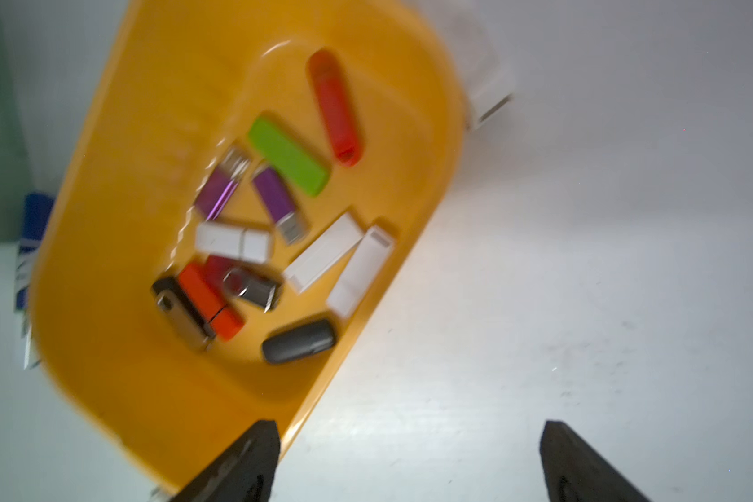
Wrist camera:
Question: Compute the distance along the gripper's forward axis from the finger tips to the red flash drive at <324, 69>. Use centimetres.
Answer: 13.8 centimetres

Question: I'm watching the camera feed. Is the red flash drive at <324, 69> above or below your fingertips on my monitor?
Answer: above

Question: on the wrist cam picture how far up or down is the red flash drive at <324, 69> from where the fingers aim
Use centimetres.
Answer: up by 10.5 centimetres

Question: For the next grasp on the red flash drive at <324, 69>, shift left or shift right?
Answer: left

